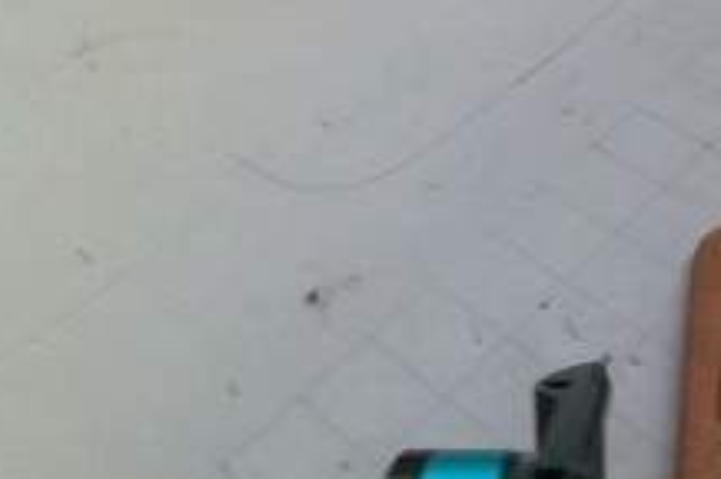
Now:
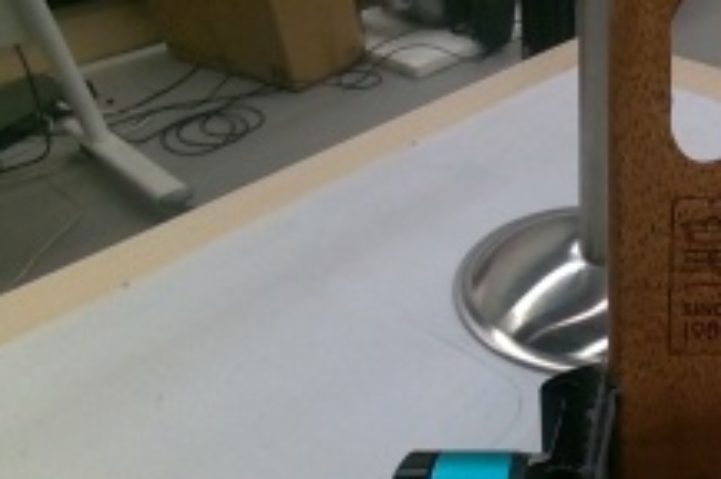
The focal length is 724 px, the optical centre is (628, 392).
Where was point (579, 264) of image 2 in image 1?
out of view
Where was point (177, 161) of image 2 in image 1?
out of view
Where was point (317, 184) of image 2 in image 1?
out of view
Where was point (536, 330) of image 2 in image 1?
out of view
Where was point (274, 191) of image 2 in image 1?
out of view
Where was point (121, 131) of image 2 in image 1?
out of view
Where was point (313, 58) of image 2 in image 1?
out of view
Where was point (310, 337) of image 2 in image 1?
out of view
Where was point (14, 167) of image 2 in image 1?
out of view
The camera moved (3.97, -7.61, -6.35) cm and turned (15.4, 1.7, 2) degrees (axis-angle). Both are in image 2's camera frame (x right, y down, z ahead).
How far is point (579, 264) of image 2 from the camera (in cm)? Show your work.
Same point in image 1: out of view, so can't triangulate
Estimated depth ≈ 38.8 cm
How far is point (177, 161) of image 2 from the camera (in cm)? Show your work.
Same point in image 1: out of view, so can't triangulate
Estimated depth ≈ 172.9 cm
